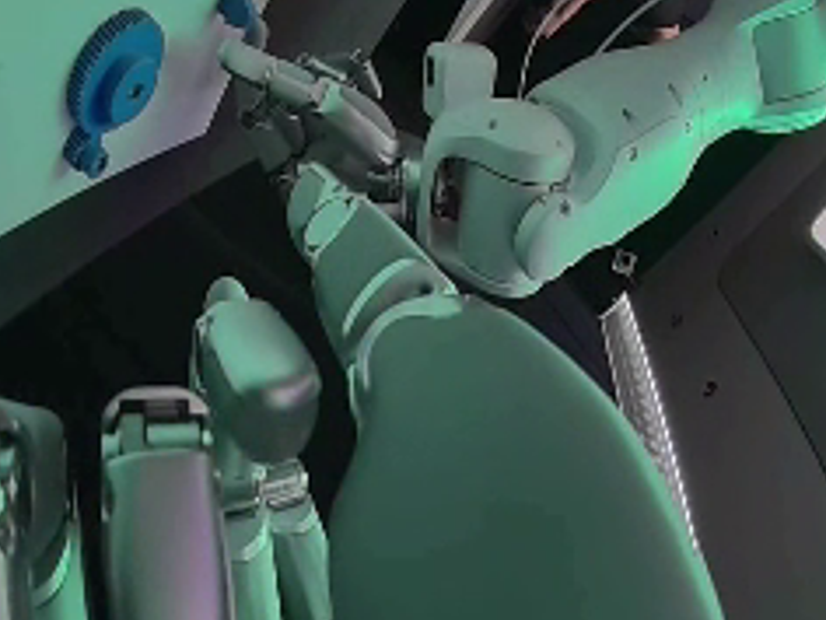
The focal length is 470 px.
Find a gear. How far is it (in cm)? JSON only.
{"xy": [117, 78], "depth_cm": 20.1}
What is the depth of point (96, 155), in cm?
22.7
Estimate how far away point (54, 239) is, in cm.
28.0
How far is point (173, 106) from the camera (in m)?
0.30
